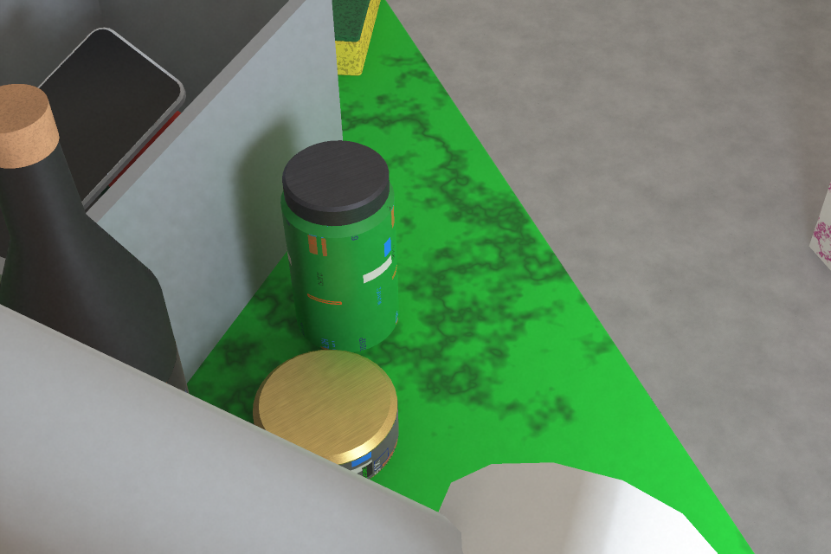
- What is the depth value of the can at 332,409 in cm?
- 65.9 centimetres
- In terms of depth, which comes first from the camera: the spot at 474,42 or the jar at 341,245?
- the jar at 341,245
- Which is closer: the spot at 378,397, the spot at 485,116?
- the spot at 378,397
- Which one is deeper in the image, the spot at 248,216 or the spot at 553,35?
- the spot at 553,35
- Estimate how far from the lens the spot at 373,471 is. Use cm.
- 66.0 centimetres
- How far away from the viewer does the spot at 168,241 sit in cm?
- 64.4 centimetres
